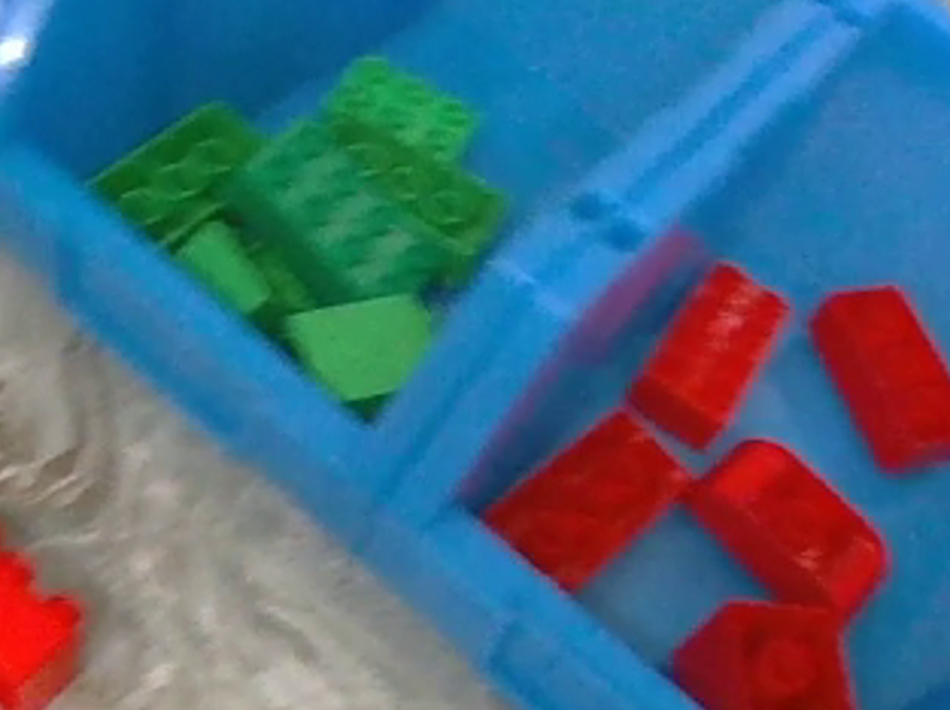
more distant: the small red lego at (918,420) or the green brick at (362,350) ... The small red lego
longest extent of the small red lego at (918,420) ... 7 centimeters
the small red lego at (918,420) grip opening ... 4 centimeters
